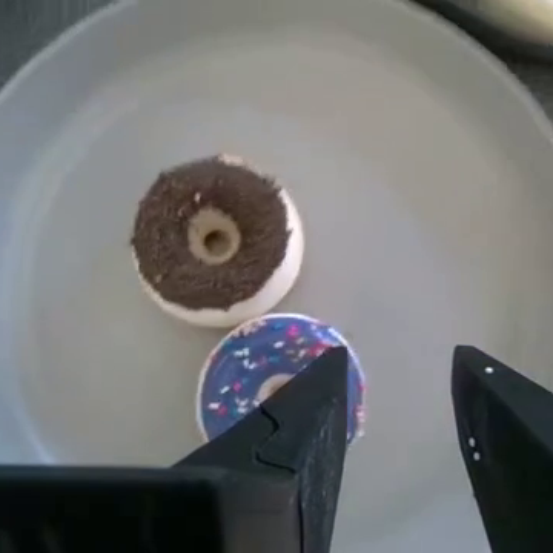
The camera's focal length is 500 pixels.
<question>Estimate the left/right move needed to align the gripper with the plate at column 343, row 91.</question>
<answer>0.009 m to the left</answer>
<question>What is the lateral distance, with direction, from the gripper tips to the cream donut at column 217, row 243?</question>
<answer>0.045 m to the left</answer>
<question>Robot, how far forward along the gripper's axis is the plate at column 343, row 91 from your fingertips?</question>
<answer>roughly 0.094 m</answer>
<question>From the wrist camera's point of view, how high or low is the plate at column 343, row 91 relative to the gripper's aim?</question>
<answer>0.058 m up</answer>
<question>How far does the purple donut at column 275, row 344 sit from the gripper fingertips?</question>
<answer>roughly 0.043 m</answer>
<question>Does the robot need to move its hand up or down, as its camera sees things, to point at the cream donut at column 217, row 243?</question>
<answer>up</answer>
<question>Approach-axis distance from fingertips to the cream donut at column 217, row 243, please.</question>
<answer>roughly 0.040 m</answer>
